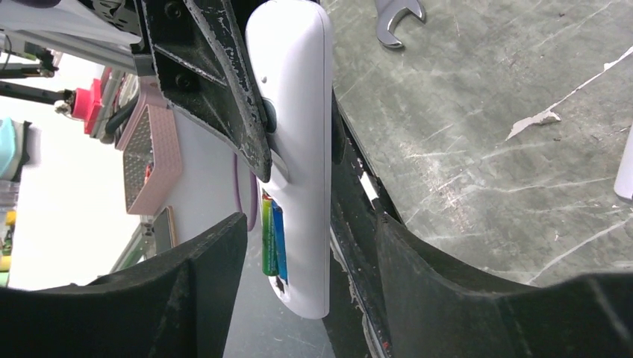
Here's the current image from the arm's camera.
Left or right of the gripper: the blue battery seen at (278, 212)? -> left
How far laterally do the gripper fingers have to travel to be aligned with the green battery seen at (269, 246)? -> left by 1.9 cm
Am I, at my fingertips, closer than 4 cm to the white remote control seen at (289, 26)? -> no
